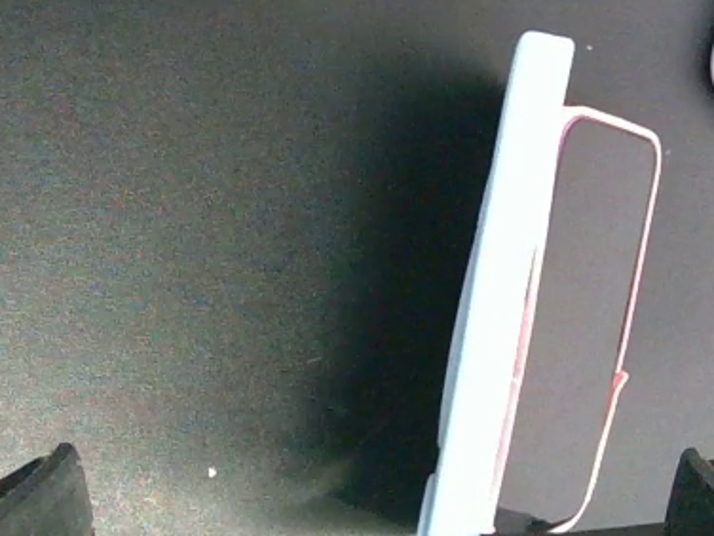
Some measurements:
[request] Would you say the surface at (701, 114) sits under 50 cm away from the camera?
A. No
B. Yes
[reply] B
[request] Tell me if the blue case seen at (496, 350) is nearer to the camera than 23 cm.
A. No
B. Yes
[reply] B
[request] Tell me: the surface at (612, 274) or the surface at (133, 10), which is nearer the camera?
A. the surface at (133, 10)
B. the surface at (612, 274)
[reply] A
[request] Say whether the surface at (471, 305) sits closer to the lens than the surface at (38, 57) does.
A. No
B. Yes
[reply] A
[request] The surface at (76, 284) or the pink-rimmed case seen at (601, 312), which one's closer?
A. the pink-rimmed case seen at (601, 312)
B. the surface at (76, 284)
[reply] B
